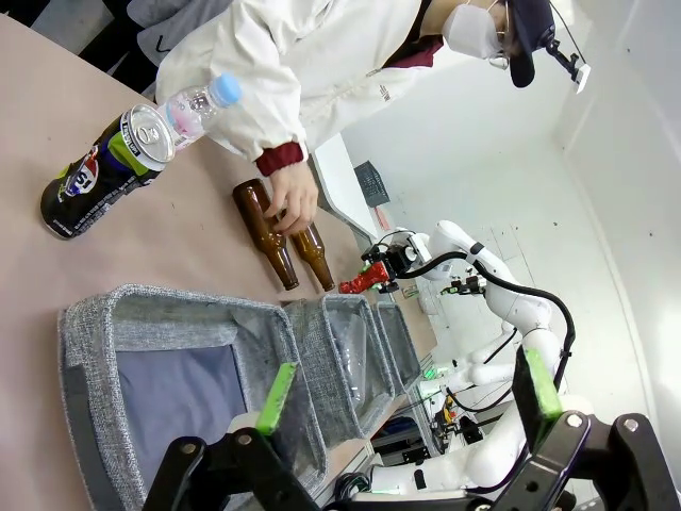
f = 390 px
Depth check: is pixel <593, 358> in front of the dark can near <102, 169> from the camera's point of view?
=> No
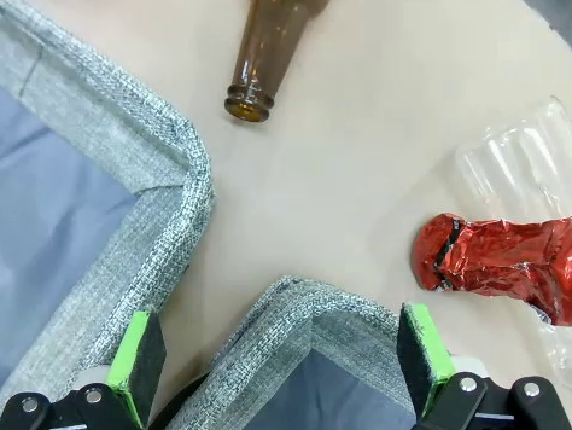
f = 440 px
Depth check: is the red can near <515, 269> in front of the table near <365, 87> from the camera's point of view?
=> Yes
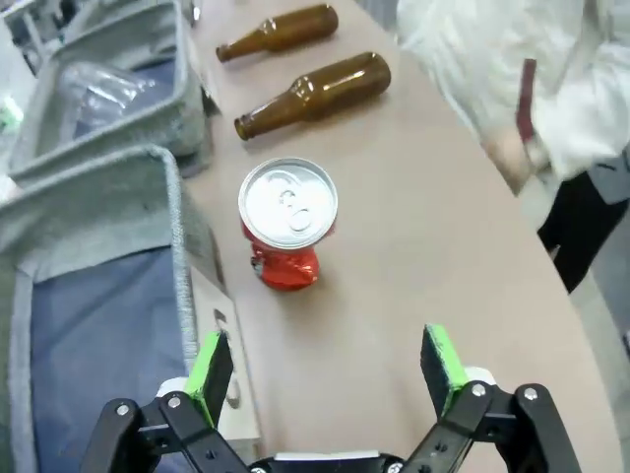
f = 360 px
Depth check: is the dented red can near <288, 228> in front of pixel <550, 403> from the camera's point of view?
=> No
